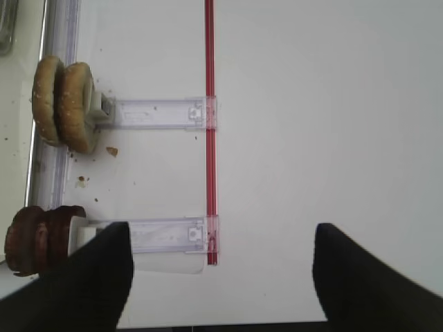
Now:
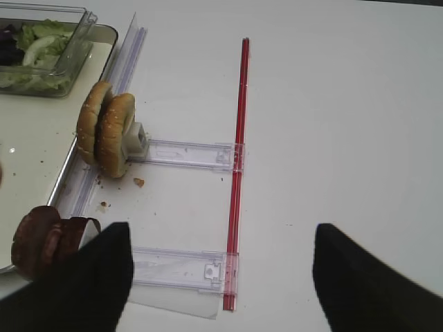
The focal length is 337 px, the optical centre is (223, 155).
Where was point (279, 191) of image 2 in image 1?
[253, 146]
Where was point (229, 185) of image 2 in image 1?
[203, 143]
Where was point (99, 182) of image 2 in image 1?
[72, 155]
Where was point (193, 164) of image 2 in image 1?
[165, 125]
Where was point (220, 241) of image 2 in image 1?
[200, 204]
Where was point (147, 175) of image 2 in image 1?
[119, 141]
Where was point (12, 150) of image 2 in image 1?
out of view
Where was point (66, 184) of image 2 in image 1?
[38, 161]
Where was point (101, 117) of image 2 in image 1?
[56, 103]
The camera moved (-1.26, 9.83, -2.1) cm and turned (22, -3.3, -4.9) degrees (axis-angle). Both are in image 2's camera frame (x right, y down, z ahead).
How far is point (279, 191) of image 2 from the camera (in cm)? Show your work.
Same point in image 1: (253, 146)
Lens distortion: small
Corrected for the turn = (253, 146) rotated by (-22, 3.3, 4.9) degrees = (271, 285)
Shift in y = 285 - 191 = 94 px
Pixels from centre = 285 - 155 = 130 px
Depth = (focal length * move down - pixels from centre * move ahead) / shift = (337 * 9.83 - 130 * (-2.1)) / 94 = (3312.71 - (-273)) / 94 = 3585.71 / 94 = 38.1 cm
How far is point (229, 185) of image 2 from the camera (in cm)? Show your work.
Same point in image 1: (203, 143)
Lens distortion: small
Corrected for the turn = (203, 143) rotated by (-22, 3.3, 4.9) degrees = (217, 276)
Shift in y = 276 - 185 = 91 px
Pixels from centre = 276 - 155 = 121 px
Depth = (focal length * move down - pixels from centre * move ahead) / shift = (337 * 9.83 - 121 * (-2.1)) / 91 = (3312.71 - (-254.1)) / 91 = 3566.81 / 91 = 39.2 cm
